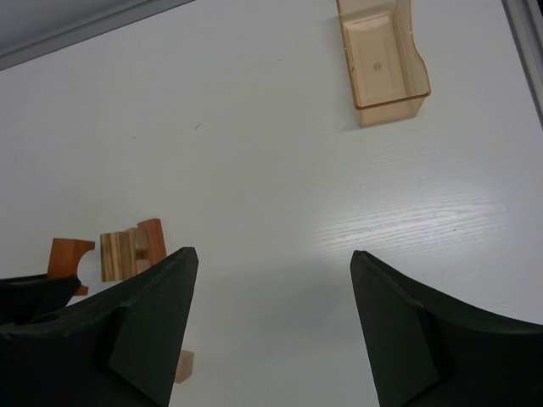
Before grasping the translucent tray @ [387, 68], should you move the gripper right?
Yes.
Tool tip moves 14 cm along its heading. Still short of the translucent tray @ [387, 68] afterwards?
Yes.
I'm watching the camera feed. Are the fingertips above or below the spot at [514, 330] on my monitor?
Above.
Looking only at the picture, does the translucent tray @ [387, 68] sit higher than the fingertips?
Yes.
